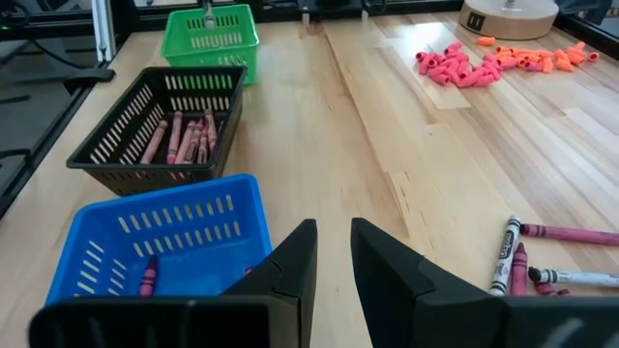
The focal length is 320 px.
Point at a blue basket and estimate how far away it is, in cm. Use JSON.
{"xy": [194, 223], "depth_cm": 22.0}
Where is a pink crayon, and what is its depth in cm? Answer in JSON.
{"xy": [562, 233], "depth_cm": 23.4}
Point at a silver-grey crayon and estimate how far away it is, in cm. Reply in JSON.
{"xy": [513, 228], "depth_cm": 23.6}
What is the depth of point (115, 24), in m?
0.52
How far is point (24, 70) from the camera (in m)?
2.17
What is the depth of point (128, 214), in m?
0.20
